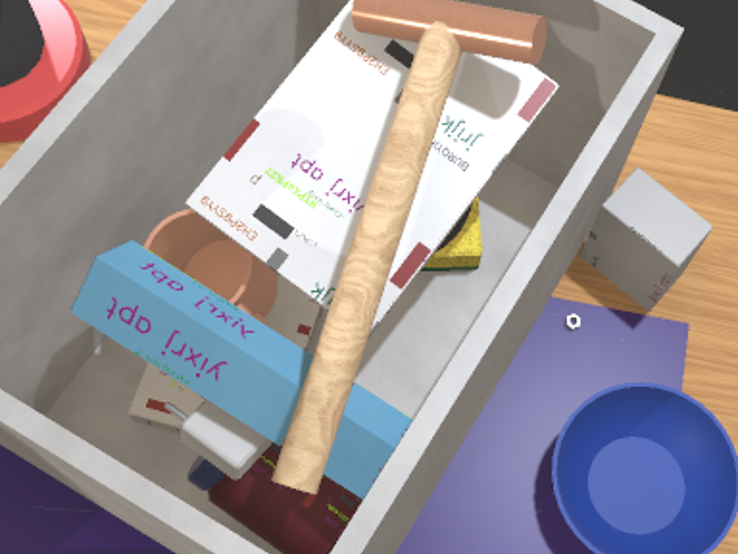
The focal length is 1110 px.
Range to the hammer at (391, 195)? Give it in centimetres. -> 61.0
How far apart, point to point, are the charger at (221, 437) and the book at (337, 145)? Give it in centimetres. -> 18.2
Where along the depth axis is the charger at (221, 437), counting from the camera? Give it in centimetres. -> 64.7
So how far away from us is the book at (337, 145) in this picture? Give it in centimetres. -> 66.1
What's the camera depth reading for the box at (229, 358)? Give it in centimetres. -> 62.8
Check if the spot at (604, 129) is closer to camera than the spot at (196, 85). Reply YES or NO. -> YES
